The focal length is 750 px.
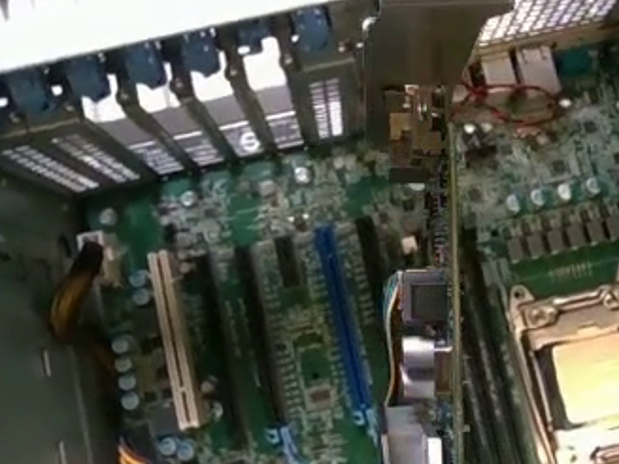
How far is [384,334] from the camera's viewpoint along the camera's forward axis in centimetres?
36.4

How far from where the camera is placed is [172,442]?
360 mm

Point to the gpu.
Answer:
(442, 332)

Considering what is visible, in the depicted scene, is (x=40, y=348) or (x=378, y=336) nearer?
(x=40, y=348)

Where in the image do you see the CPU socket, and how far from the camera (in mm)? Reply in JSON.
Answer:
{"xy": [593, 380], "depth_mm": 350}

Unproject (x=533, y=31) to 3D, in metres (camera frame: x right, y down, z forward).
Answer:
(0.104, -0.094, 0.339)

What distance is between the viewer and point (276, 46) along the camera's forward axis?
0.28 meters

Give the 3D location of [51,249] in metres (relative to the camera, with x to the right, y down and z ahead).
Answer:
(-0.119, 0.008, 0.351)

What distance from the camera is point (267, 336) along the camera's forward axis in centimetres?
36.4

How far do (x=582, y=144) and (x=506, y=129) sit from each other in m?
0.04

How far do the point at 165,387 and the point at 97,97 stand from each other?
0.521 feet

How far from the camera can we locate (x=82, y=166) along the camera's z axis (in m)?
0.34

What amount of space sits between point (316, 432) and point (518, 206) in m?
0.15

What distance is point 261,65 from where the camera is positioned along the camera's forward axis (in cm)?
27.7

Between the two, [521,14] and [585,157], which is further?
[585,157]

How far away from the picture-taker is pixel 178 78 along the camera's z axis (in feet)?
0.90

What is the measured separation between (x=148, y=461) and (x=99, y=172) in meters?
0.13

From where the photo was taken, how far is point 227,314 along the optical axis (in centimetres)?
37.4
